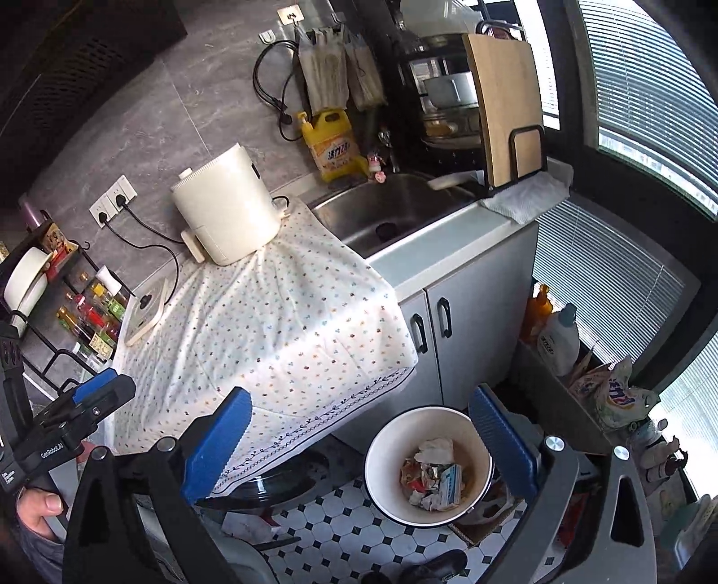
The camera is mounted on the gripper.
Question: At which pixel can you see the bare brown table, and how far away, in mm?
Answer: I'd need a view that shows the bare brown table, and this one doesn't.

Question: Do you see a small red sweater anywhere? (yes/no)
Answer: no

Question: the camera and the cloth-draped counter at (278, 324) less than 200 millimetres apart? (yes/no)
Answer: no

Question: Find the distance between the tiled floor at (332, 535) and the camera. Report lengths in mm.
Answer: Looks like 885 millimetres.

